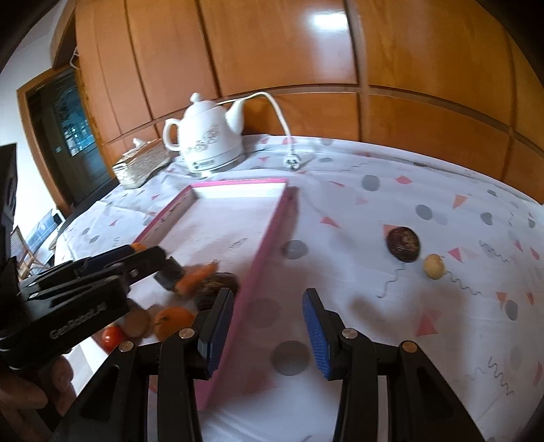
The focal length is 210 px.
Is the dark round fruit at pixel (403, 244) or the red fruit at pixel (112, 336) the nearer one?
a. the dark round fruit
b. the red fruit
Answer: b. the red fruit
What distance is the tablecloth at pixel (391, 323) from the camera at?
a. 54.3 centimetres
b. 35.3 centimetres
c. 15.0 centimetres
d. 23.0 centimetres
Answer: c. 15.0 centimetres
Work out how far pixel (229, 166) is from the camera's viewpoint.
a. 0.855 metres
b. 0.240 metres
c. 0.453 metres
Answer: c. 0.453 metres
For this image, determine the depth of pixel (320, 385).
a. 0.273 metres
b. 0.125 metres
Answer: b. 0.125 metres
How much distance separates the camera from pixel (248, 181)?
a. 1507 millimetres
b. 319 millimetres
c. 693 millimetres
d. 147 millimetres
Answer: b. 319 millimetres
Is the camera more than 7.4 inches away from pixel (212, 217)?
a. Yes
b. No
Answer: a. Yes
